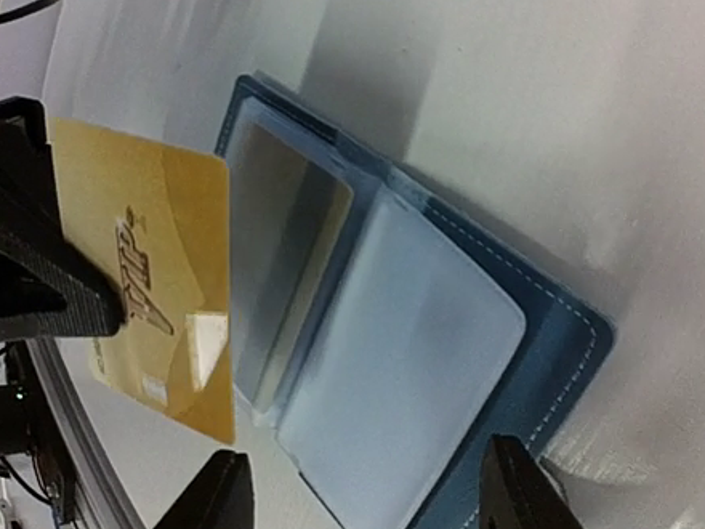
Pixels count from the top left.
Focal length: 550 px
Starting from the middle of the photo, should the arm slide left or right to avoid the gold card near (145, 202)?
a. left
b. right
b.
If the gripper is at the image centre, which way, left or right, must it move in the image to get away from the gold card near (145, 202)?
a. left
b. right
b.
